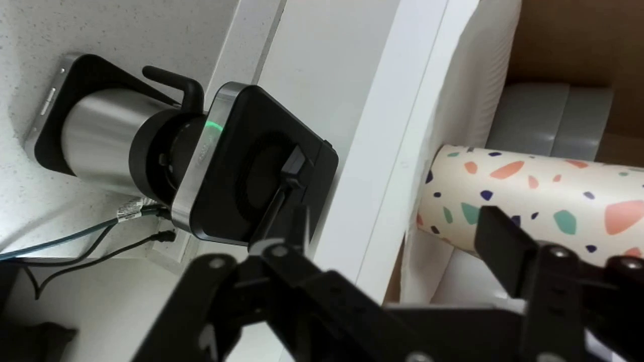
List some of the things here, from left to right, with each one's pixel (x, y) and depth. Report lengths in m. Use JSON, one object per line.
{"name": "gray cylinder", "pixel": [98, 132], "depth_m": 0.486}
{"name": "black cable", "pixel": [156, 210], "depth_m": 0.680}
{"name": "black cable", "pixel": [166, 236], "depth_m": 0.713}
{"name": "terrazzo patterned cylinder", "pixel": [595, 210], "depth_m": 0.174}

